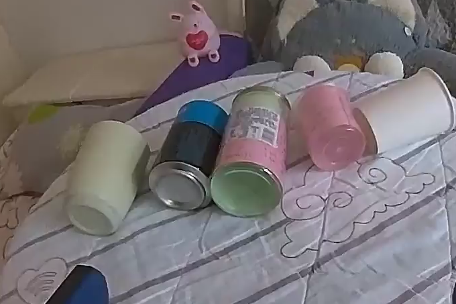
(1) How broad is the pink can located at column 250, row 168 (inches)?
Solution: 2.3 in
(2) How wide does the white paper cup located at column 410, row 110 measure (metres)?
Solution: 0.064 m
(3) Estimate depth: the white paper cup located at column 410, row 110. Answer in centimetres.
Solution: 39.0 cm
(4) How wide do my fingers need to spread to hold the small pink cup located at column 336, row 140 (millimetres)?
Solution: 53 mm
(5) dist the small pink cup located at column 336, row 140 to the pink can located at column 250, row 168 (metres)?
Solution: 0.093 m
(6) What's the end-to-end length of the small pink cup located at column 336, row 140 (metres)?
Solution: 0.089 m
